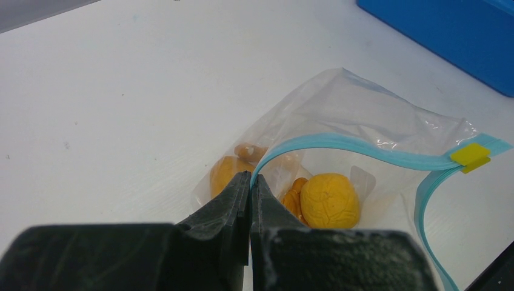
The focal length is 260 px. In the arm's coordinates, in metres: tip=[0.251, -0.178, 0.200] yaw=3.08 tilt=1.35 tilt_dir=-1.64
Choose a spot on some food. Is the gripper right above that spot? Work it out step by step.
Food: at (329, 199)
Going straight down, the gripper lands at: (251, 231)
Gap right in the picture ≈ 0.075 m
Gap up in the picture ≈ 0.018 m
Picture right, in the arm's axes = (cos(yaw), sin(yaw)) = (cos(3.08), sin(3.08)) = (-0.998, 0.062)
Picture up, in the arm's axes = (-sin(yaw), cos(yaw)) = (-0.062, -0.998)
Move = gap right * picture right + gap up * picture up = 0.075 * (-0.998, 0.062) + 0.018 * (-0.062, -0.998) = (-0.076, -0.013) m
New position = tip + move = (0.251, -0.178) + (-0.076, -0.013) = (0.175, -0.191) m
Distance to move = sqrt((-0.076)^2 + (-0.013)^2) = 0.077 m
Lined up (within 0.02 m)? 0.077 >= 0.02, so no
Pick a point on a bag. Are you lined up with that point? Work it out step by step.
Bag: at (416, 136)
Going straight down, the gripper lands at: (251, 231)
Gap right in the picture ≈ 0.235 m
Gap up in the picture ≈ 0.133 m
Picture right, in the arm's axes = (cos(yaw), sin(yaw)) = (cos(3.08), sin(3.08)) = (-0.998, 0.062)
Picture up, in the arm's axes = (-sin(yaw), cos(yaw)) = (-0.062, -0.998)
Move = gap right * picture right + gap up * picture up = 0.235 * (-0.998, 0.062) + 0.133 * (-0.062, -0.998) = (-0.243, -0.118) m
New position = tip + move = (0.251, -0.178) + (-0.243, -0.118) = (0.008, -0.296) m
Distance to move = sqrt((-0.243)^2 + (-0.118)^2) = 0.270 m
Lined up (within 0.02 m)? 0.270 >= 0.02, so no
